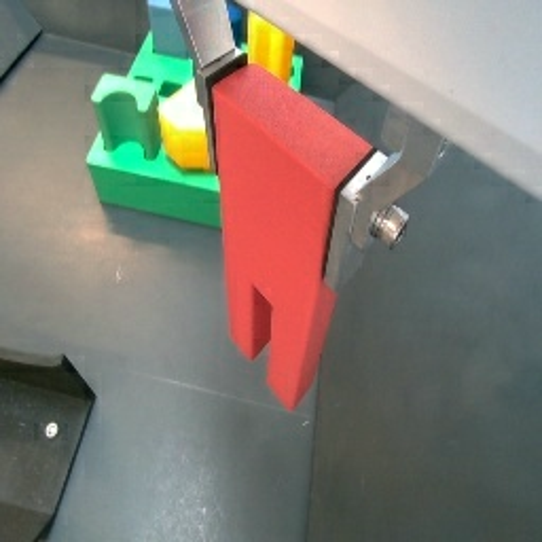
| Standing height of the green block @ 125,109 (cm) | 10.0 |
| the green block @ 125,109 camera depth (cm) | 35.8 |
